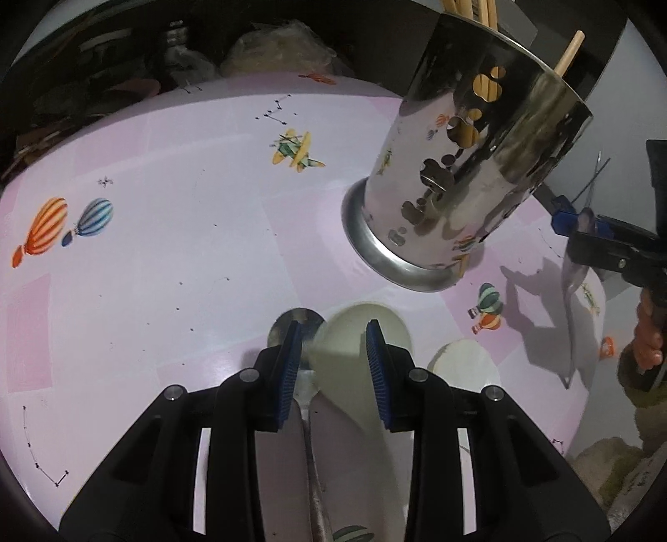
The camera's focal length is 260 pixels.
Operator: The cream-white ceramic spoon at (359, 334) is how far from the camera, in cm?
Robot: 13.0 cm
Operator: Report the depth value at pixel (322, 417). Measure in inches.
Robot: 4.8 in
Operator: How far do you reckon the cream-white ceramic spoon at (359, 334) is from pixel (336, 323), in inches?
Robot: 0.5 in
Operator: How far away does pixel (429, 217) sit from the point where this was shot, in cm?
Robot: 13.9 cm
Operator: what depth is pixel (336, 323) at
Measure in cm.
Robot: 13.2 cm
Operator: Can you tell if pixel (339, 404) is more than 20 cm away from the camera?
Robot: nope
